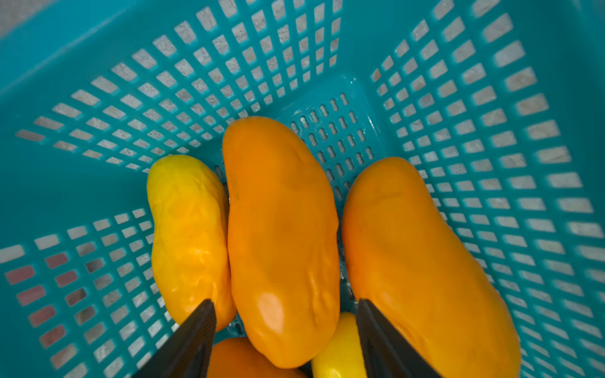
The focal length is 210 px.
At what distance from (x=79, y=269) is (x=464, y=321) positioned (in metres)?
0.217

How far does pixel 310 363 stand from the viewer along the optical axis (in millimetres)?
157

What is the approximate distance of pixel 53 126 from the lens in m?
0.103

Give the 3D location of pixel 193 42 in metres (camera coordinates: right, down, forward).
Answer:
(-0.046, -0.065, 0.100)

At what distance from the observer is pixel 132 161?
151 millimetres

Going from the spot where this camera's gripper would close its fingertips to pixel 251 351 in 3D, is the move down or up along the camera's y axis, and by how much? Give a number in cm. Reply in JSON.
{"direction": "down", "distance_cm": 5.2}

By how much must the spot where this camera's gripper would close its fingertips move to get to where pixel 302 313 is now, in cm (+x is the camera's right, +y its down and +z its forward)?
(0.7, 1.5, 2.4)

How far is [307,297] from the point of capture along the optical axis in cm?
12.0

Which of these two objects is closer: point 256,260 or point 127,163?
point 256,260

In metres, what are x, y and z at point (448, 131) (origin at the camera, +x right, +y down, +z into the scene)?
(0.096, -0.033, 0.127)

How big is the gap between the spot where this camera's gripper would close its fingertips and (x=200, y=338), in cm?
4.0

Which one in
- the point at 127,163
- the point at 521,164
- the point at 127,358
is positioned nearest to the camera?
the point at 521,164

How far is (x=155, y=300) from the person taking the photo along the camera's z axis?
151mm

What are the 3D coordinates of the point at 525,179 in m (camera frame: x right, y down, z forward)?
(0.116, -0.004, 0.104)

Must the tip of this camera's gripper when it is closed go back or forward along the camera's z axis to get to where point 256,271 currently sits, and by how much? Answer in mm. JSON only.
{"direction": "forward", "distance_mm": 25}

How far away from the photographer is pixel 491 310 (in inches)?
4.70

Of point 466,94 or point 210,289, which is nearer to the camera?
point 466,94

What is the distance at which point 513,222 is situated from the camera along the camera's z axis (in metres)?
0.117

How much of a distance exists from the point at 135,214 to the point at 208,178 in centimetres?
6.9

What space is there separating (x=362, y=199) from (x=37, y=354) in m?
0.179

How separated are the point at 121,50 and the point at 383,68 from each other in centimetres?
14.9

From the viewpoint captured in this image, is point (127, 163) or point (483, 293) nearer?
point (483, 293)

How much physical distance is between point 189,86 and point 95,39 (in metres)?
0.041

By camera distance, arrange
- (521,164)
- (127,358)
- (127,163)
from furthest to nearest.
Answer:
(127,163) → (127,358) → (521,164)

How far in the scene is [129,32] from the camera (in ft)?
0.281

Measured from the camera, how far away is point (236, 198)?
13.3cm

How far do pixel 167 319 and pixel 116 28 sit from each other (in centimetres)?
16.5
